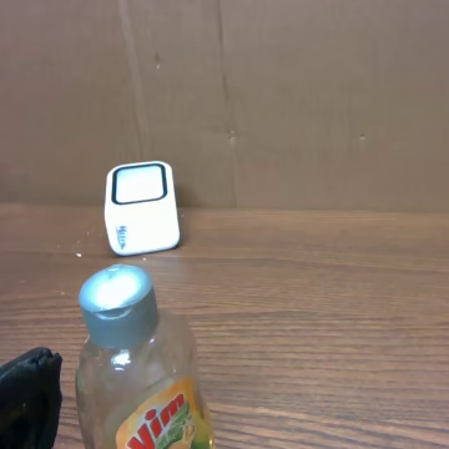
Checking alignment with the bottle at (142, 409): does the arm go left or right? Left.
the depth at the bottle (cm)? 18.2 centimetres.
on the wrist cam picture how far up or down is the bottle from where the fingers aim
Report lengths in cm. 8.1 centimetres down.
